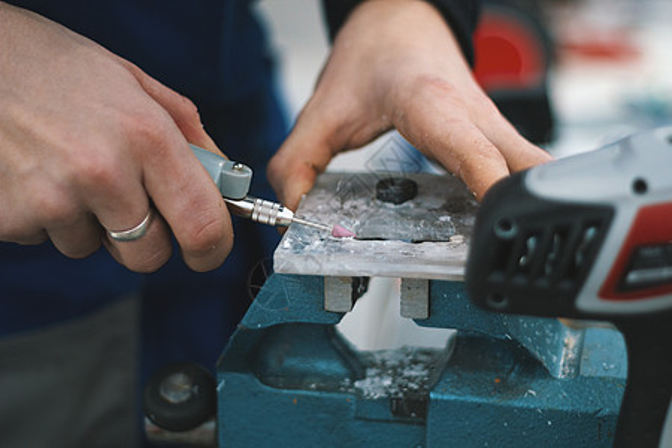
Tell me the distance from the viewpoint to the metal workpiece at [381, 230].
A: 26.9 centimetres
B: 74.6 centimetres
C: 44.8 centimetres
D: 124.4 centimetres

C

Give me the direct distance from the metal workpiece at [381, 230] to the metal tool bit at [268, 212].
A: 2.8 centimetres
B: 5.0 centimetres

B

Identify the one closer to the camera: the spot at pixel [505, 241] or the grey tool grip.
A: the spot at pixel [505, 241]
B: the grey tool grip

A

